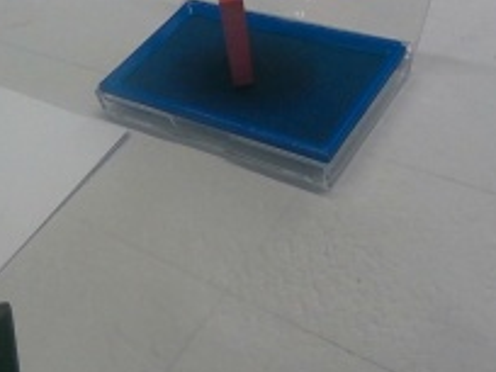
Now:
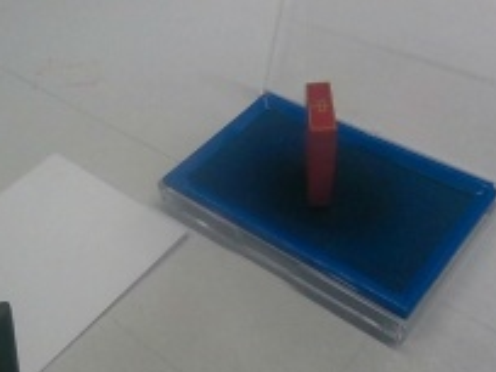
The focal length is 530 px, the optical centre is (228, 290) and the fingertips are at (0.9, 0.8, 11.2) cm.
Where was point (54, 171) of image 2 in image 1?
out of view
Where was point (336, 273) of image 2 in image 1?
[264, 137]
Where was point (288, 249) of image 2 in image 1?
[218, 125]
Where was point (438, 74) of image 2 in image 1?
out of view
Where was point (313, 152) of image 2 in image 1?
[230, 39]
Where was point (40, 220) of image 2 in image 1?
out of view
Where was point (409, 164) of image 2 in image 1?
[325, 39]
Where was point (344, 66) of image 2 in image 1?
out of view
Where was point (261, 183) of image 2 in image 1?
[190, 76]
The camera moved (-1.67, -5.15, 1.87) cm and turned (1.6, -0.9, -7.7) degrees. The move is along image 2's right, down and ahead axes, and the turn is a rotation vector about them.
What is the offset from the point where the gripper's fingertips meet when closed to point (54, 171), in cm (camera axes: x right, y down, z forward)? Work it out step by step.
In image 1: out of view, so can't triangulate
Estimated depth ≈ 29.3 cm
Right of the camera = (x − centre x) × depth / focal length = (54 − 228) × 29.3 / 530 = -9.6 cm
Down from the camera = (y − centre y) × depth / focal length = (171 − 290) × 29.3 / 530 = -6.6 cm
From the fingertips = (right, down, depth) − fingertips = (-9.6, -6.6, 29.3) − (0.9, 0.8, 11.2) = (-10.5, -7.4, 18.1) cm
If I closed now, would that point be between the fingertips? no
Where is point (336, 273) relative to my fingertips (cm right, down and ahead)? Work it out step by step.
In image 1: (264, 137)
Lens distortion: small
Without the rotation = (264, 137) rotated by (-1.6, 0.9, 7.7) degrees = (291, 159)
Disparity in y = 159 − 273 = -114 px
Pixels from centre = 159 − 290 = -131 px
Depth = (focal length × move down − pixels from centre × move ahead) / disparity = (530 × (-5.15) − (-131) × 1.87) / (-114) = (-2729.5 − (-244.97)) / (-114) = -2484.53 / (-114) = 21.8 cm
Right of the camera = (x − centre x) × depth / focal length = (336 − 228) × 21.8 / 530 = 4.4 cm
Down from the camera = (y − centre y) × depth / focal length = (273 − 290) × 21.8 / 530 = -0.7 cm
From the fingertips = (right, down, depth) − fingertips = (4.4, -0.7, 21.8) − (0.9, 0.8, 11.2) = (3.5, -1.5, 10.6) cm
If I closed now, would that point be between the fingertips? no
